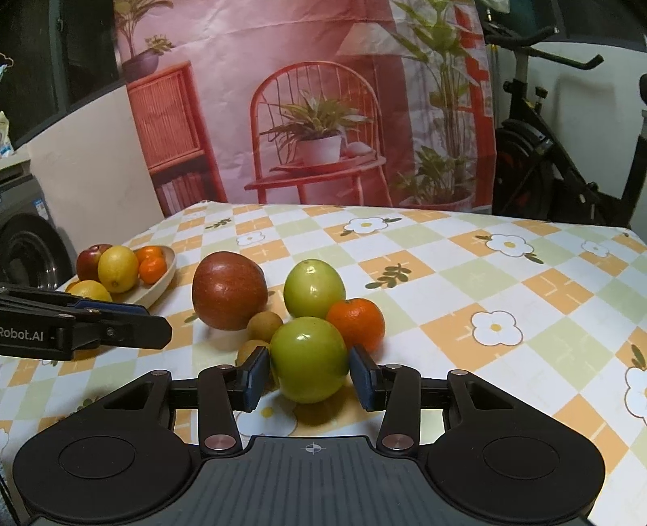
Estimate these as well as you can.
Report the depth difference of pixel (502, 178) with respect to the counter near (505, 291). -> 818 millimetres.
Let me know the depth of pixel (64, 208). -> 964 millimetres.
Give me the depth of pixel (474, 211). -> 1070 millimetres.
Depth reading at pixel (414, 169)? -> 945 millimetres.
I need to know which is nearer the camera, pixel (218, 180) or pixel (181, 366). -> Pixel (181, 366).
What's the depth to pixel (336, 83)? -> 758 millimetres.
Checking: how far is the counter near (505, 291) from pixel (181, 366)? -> 264 millimetres.
